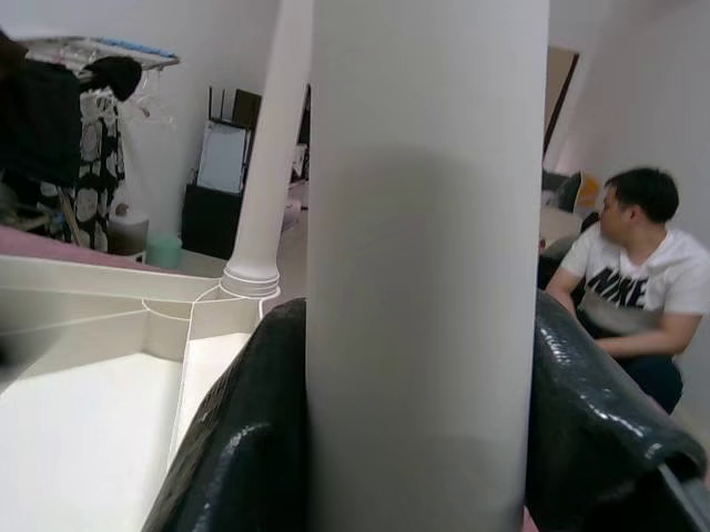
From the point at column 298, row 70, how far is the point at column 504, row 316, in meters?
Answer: About 0.371 meters
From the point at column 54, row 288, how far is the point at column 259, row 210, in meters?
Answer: About 0.189 meters
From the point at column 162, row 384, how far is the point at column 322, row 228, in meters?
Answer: About 0.325 meters
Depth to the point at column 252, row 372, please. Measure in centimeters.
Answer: About 6.1 centimeters
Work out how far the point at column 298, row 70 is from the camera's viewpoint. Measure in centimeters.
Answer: About 38.2 centimeters
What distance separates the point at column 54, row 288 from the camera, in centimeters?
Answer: About 39.3 centimeters
